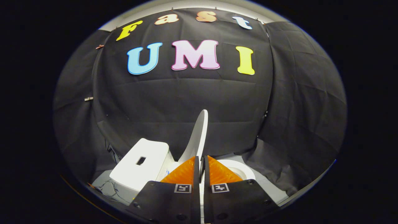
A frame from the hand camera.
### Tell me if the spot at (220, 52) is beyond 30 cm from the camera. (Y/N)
Y

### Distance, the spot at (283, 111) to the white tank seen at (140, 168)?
Approx. 117.2 cm

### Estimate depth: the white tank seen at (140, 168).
Approx. 31.3 cm

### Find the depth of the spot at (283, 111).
Approx. 72.2 cm

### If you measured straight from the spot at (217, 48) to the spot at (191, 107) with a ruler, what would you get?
Approx. 62.7 cm

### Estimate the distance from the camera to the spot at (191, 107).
Approx. 84.3 cm

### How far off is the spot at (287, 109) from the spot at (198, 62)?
Approx. 92.1 cm

